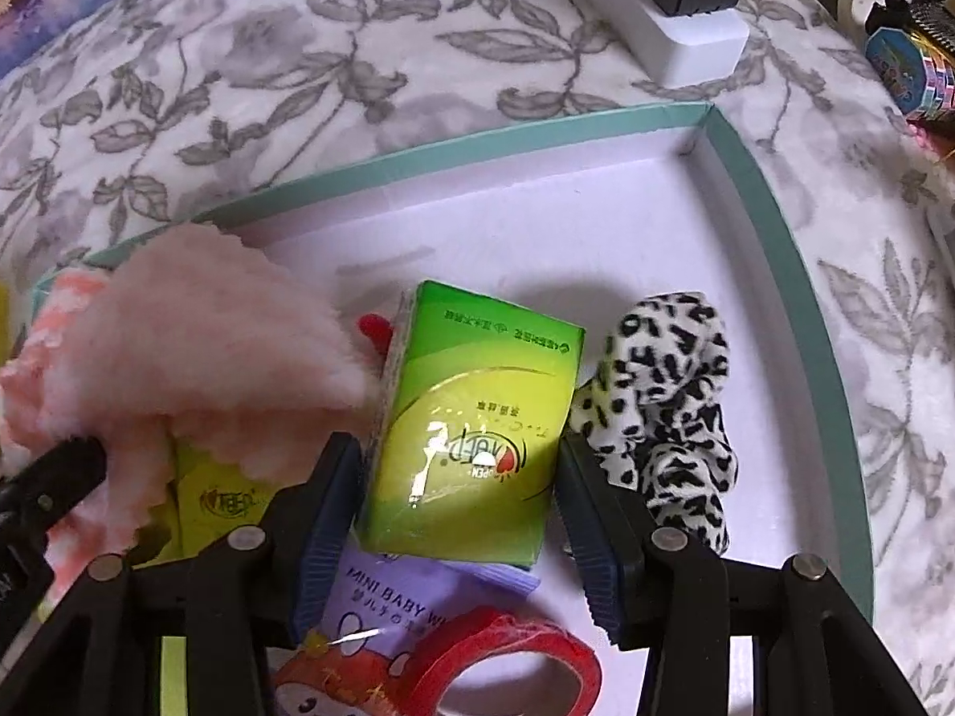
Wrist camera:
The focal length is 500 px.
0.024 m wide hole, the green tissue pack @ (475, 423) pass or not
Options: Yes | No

No

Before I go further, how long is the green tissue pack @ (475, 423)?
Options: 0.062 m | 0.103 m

0.062 m

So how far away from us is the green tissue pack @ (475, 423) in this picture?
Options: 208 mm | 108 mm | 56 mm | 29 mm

108 mm

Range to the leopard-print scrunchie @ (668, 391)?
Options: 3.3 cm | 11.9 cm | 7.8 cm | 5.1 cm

11.9 cm

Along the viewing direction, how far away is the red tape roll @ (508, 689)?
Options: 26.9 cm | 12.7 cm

12.7 cm

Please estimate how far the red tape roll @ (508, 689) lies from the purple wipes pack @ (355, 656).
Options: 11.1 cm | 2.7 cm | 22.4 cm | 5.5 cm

5.5 cm

